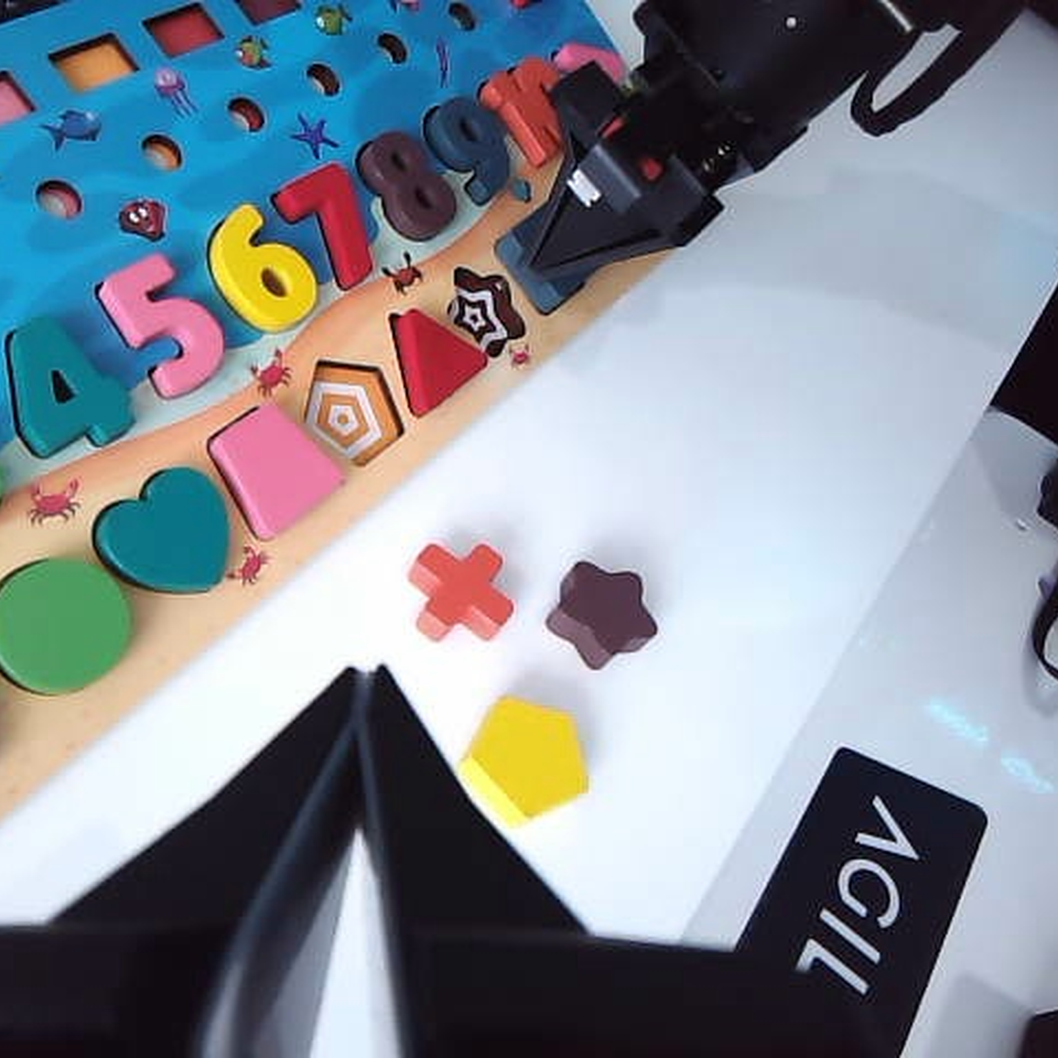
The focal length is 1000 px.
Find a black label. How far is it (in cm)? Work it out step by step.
Pixel: (865, 891)
Opposite edges: (782, 857), (946, 932)
Span in the image = √((946 - 782)² + (932 - 857)²) = 180 px
True span ≈ 6.5 cm
Distance from the camera = focal length × true span / span in the image = 1000 × 6.5 / 180 = 36.1 cm
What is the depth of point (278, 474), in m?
0.33
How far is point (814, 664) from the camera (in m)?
0.37
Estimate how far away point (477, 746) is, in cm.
31.0
